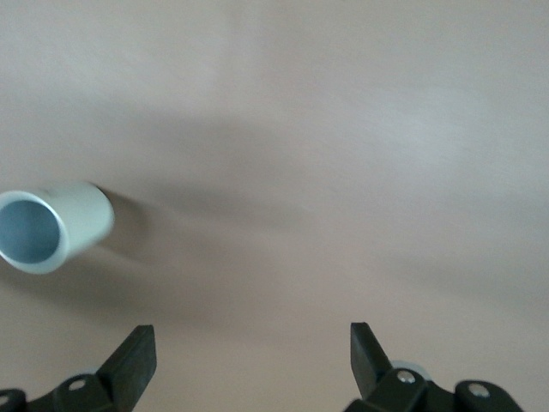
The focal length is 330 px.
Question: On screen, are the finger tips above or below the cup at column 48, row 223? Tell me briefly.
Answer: In the photo, the finger tips are below the cup at column 48, row 223.

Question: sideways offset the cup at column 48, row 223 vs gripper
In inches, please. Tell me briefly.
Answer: Just about 9.6 inches to the left.

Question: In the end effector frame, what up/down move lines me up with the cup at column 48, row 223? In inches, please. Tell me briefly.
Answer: Just 0.7 inches up.

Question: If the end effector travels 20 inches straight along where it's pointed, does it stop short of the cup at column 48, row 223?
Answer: No.

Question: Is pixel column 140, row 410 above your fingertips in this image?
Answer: No.

